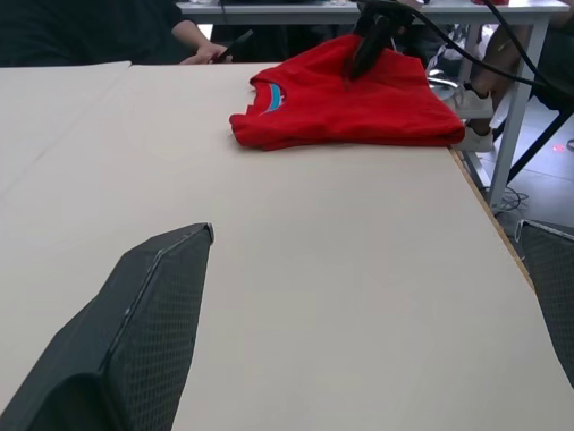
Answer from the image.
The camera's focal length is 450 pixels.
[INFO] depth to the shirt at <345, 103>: 45.9 cm.
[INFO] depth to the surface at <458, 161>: 37.8 cm.
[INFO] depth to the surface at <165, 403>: 7.3 cm.
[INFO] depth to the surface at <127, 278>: 7.2 cm.
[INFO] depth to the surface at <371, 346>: 22.0 cm.
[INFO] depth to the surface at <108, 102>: 51.0 cm.
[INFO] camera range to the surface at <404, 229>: 30.0 cm.
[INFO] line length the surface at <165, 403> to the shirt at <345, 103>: 42.1 cm.
